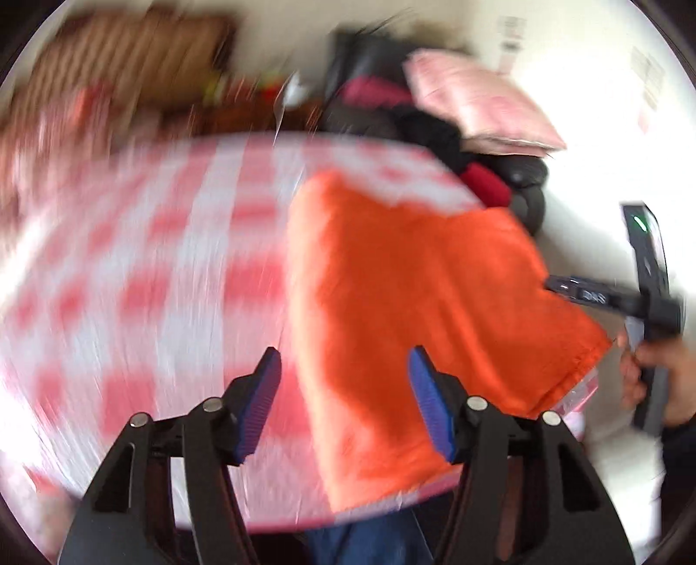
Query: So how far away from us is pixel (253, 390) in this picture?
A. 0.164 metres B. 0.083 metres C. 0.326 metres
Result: B.
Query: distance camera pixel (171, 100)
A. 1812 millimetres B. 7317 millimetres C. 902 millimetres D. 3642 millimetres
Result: C.
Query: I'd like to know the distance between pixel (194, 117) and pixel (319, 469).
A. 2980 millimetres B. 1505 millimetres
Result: B.
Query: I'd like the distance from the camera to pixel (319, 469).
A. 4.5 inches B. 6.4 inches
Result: B.
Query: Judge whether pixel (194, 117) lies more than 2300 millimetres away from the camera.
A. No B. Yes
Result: A.
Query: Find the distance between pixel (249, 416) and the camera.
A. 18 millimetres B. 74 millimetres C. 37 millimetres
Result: B.
